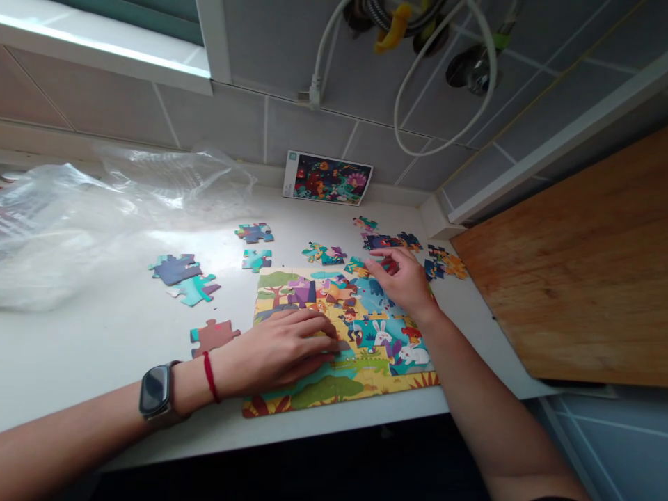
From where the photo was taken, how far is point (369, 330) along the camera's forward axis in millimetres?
335

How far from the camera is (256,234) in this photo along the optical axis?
396 mm

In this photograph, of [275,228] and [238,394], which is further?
[275,228]

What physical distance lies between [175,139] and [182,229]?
216mm

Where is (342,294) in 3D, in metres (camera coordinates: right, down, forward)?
(0.014, 0.096, 0.359)

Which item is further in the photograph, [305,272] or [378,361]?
[305,272]

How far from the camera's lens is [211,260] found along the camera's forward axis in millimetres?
350

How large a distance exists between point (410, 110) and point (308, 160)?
0.209m

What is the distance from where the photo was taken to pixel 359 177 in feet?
1.520

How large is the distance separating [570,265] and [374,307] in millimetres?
315

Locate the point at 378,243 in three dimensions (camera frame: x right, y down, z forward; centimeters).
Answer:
(9.2, -2.0, 44.1)

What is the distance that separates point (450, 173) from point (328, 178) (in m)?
0.290

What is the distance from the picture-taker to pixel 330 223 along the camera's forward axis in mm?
462

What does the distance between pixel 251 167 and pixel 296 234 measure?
8.27 inches

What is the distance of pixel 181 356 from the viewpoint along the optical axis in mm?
268

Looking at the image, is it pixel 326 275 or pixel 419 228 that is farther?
pixel 419 228

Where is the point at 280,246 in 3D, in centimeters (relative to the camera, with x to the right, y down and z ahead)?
(-9.7, -1.0, 39.8)

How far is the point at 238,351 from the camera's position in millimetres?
237

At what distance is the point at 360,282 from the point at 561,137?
41.2 cm

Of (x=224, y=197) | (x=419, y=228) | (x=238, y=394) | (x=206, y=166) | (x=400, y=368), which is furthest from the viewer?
(x=419, y=228)

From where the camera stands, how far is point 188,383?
21.1cm

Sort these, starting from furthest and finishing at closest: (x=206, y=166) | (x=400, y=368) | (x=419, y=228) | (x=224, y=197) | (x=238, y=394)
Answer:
(x=419, y=228) > (x=224, y=197) > (x=206, y=166) > (x=400, y=368) > (x=238, y=394)

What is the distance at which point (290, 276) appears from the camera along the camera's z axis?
0.362 m
